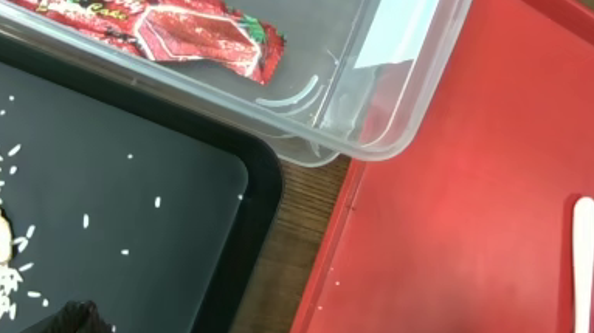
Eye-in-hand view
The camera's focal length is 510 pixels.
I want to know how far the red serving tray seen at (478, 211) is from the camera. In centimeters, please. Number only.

33

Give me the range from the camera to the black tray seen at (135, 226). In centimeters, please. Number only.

27

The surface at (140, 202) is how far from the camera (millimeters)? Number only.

270

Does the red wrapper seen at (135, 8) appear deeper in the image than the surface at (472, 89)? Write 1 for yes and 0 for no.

0

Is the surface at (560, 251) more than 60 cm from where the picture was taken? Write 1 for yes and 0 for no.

0

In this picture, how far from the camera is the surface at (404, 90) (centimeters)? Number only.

20

